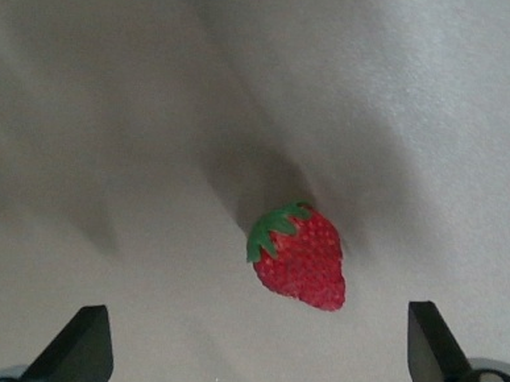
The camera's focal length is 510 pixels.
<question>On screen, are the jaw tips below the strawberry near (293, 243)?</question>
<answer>Yes</answer>
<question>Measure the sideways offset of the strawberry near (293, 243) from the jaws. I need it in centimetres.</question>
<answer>Right 1.0 cm</answer>
